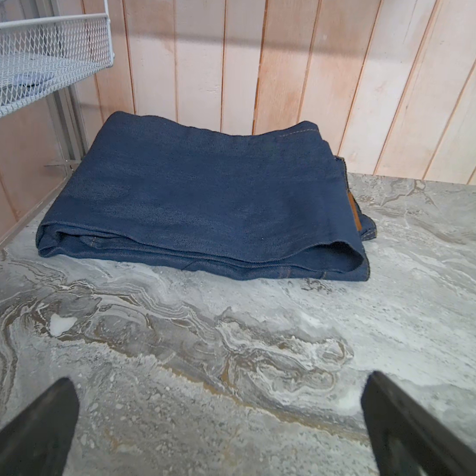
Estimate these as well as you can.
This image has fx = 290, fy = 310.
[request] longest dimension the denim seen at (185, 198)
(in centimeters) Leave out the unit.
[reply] 30.4
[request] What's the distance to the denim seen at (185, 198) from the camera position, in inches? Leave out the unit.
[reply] 12.9
